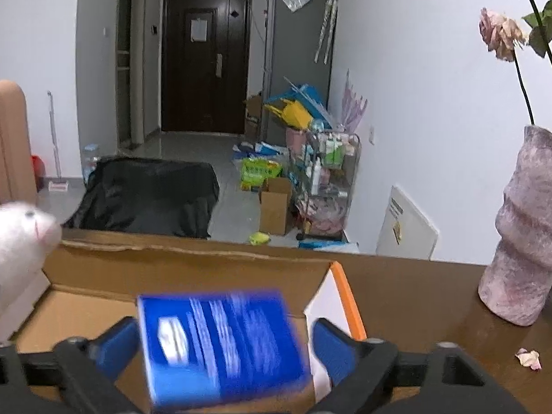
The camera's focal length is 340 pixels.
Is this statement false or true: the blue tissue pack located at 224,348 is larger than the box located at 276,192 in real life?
false
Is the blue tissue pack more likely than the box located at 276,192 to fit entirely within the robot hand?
yes
